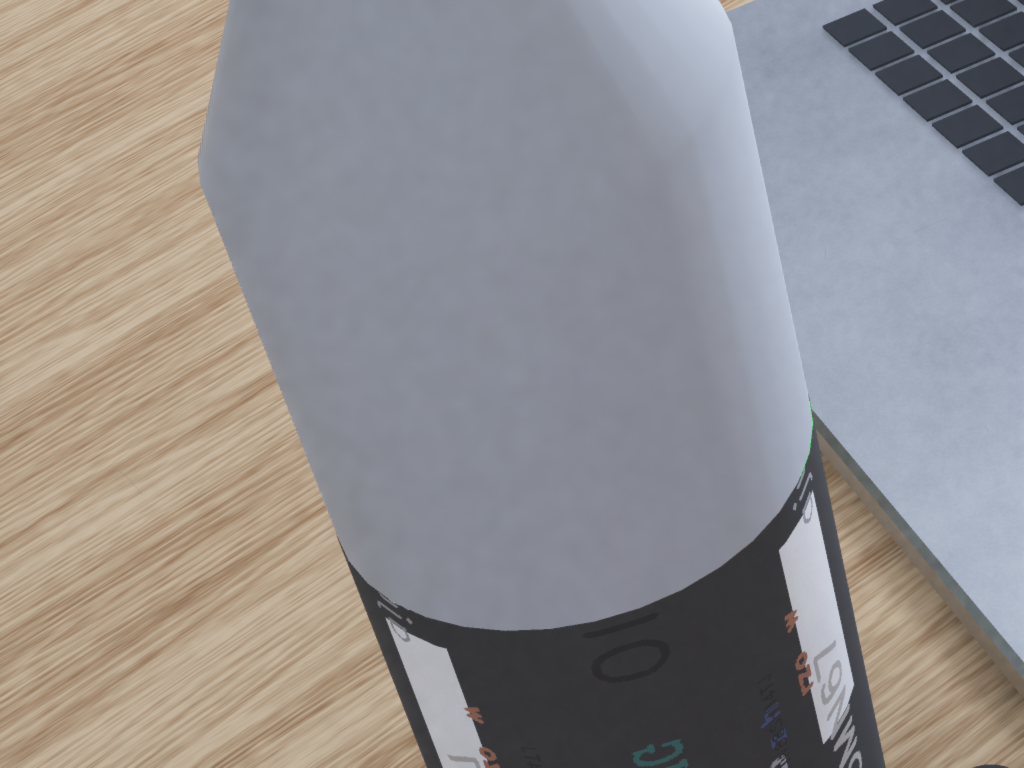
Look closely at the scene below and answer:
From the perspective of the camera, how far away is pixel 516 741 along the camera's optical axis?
405 millimetres

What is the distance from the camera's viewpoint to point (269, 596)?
2.111 ft

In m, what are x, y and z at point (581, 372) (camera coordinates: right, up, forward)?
(0.011, 0.002, 0.352)

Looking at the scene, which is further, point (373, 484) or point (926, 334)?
point (926, 334)

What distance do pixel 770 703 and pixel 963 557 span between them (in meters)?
0.18

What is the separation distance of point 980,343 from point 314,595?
0.20 meters

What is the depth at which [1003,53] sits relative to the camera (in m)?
0.74

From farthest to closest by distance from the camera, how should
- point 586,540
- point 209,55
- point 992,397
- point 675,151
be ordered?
point 209,55, point 992,397, point 586,540, point 675,151

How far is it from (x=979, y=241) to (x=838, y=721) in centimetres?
27.4

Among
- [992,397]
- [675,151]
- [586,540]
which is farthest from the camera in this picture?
[992,397]

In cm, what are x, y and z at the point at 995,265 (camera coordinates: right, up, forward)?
(13.8, 3.4, 66.1)

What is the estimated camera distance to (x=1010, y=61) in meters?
0.74

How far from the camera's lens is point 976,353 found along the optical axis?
63.3 cm

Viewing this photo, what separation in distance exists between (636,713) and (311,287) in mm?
100

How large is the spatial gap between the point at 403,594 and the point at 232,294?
0.38 meters

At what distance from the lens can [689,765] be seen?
40.6cm

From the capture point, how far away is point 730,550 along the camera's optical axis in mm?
385

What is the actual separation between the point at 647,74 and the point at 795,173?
1.261 feet

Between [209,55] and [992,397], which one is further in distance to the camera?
[209,55]

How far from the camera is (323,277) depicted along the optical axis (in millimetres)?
345

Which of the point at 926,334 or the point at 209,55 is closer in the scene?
the point at 926,334

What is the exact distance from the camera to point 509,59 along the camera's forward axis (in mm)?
331

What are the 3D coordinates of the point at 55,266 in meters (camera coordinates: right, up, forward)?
(-0.158, 0.041, 0.803)
